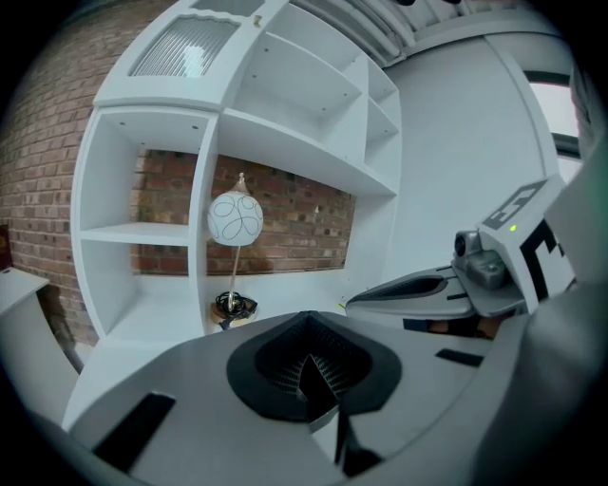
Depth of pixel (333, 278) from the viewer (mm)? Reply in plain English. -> 781 millimetres.
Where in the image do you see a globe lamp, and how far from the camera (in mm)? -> (236, 219), 291 millimetres
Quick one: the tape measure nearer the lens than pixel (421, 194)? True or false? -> No tape measure in view, so I can't say.
